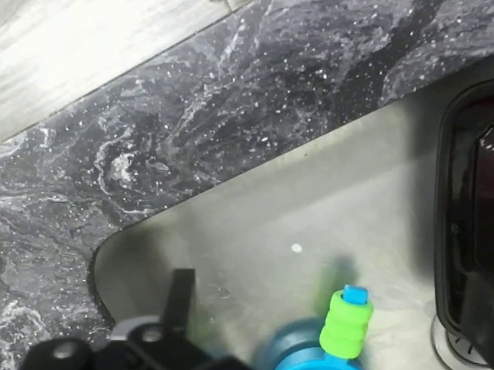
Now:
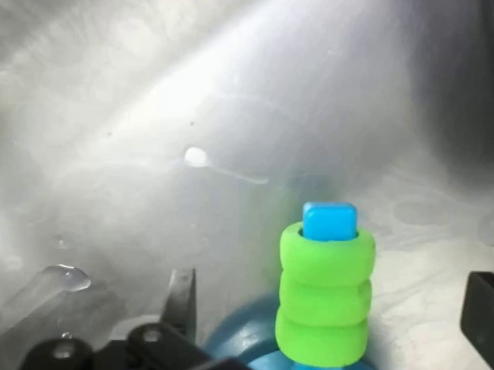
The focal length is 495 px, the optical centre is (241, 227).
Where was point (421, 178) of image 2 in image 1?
[400, 278]
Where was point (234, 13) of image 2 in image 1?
[329, 192]
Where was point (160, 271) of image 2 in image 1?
[266, 296]
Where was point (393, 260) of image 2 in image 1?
[380, 314]
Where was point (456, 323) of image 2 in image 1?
[406, 351]
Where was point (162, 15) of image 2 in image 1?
[297, 186]
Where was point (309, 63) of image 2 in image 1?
[358, 218]
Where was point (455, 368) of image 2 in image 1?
out of view
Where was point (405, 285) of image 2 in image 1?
[384, 327]
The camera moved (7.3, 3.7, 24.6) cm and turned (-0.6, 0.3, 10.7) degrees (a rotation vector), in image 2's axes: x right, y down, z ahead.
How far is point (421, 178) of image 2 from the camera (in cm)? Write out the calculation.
In image 1: (400, 278)
Lens distortion: small
Without the rotation = (400, 278) rotated by (0.6, -0.3, -10.7) degrees = (403, 243)
Shift in y = 243 - 178 = 65 px
Pixels from centre = 243 - 227 = 16 px
Depth = (focal length * move down - pixels from centre * move ahead) / shift = (495 * 3.7 - 16 * 24.6) / 65 = (1831.5 - 393.6) / 65 = 1437.9 / 65 = 22.1 cm
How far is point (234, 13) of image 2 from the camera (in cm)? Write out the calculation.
In image 1: (329, 192)
Lens distortion: small
Without the rotation = (329, 192) rotated by (0.6, -0.3, -10.7) degrees = (318, 171)
Shift in y = 171 - 13 = 158 px
Pixels from centre = 171 - 227 = -56 px
Depth = (focal length * move down - pixels from centre * move ahead) / shift = (495 * 3.7 - (-56) * 24.6) / 158 = (1831.5 - (-1377.6)) / 158 = 3209.1 / 158 = 20.3 cm
